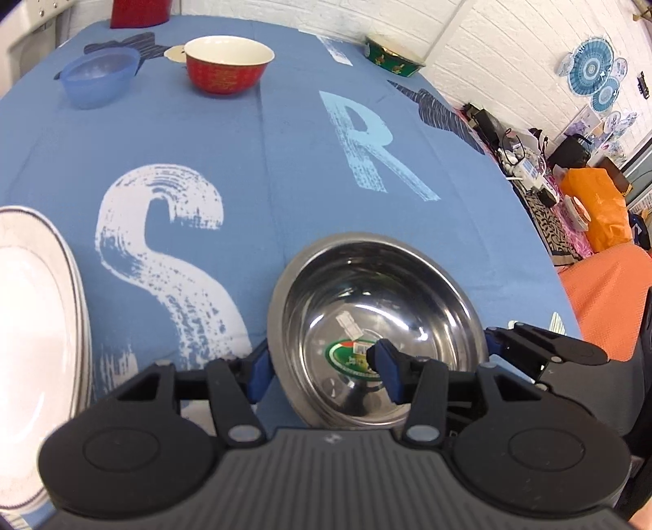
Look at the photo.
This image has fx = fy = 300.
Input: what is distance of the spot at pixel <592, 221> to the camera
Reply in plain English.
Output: Relative to the camera, the spot at pixel <592, 221> sits at a depth of 83.6 cm.
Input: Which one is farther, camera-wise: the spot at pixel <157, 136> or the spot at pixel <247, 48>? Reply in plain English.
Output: For the spot at pixel <157, 136> versus the spot at pixel <247, 48>, the deeper object is the spot at pixel <247, 48>.
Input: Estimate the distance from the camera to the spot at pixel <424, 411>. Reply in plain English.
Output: The spot at pixel <424, 411> sits 6.8 cm from the camera.
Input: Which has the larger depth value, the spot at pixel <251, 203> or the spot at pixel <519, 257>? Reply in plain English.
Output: Between the spot at pixel <251, 203> and the spot at pixel <519, 257>, the one lying at greater depth is the spot at pixel <519, 257>.
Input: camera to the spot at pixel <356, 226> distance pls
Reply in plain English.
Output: Seen from the camera, the spot at pixel <356, 226> lies at a depth of 26.5 cm.
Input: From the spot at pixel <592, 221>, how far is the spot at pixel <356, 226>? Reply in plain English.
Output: The distance of the spot at pixel <592, 221> from the spot at pixel <356, 226> is about 111.8 cm.
